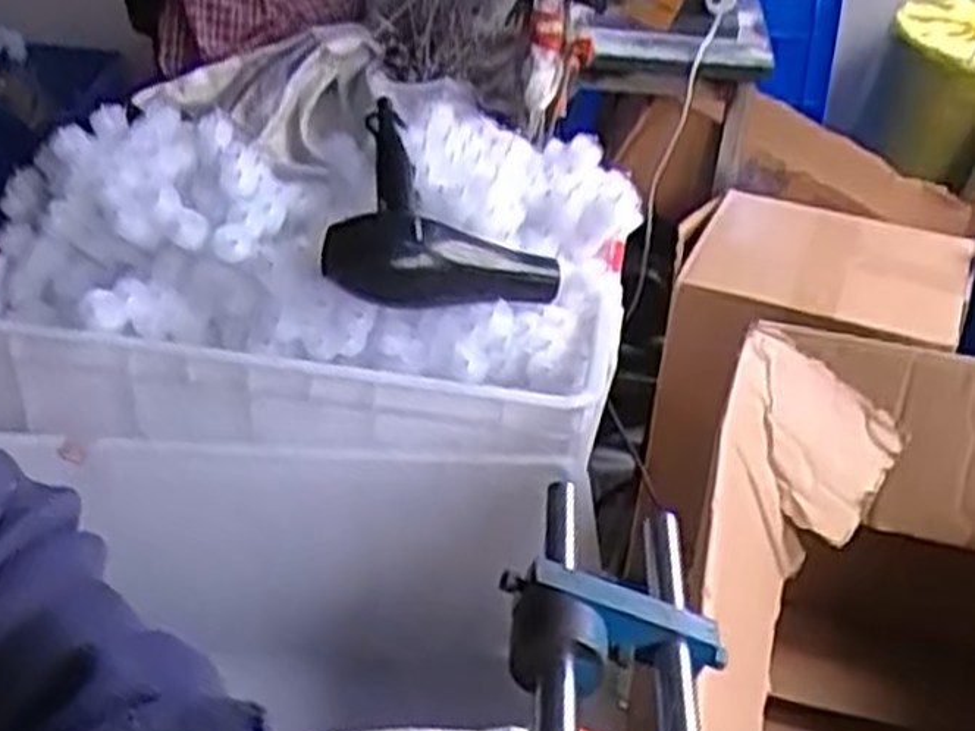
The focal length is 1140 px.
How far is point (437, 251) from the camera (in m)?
1.08
